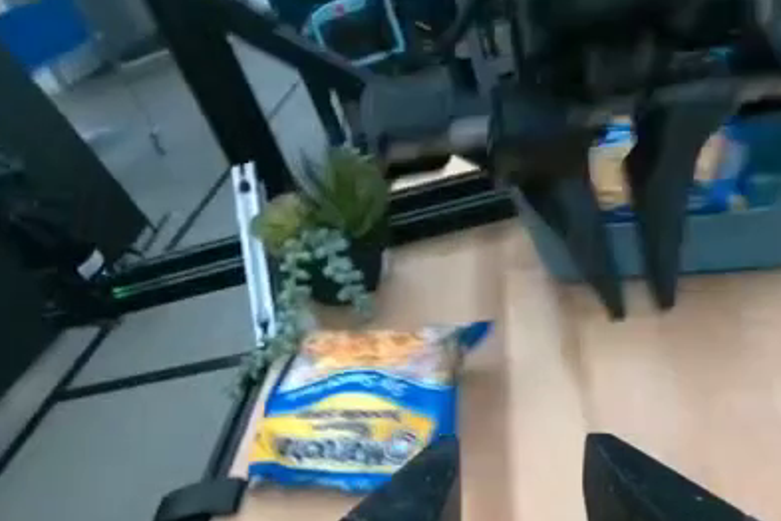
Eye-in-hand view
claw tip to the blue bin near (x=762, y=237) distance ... 32.9 centimetres
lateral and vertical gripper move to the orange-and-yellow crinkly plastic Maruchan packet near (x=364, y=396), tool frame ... left by 6.5 centimetres, then down by 9.9 centimetres
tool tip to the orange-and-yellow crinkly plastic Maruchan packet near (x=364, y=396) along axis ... 24.2 centimetres
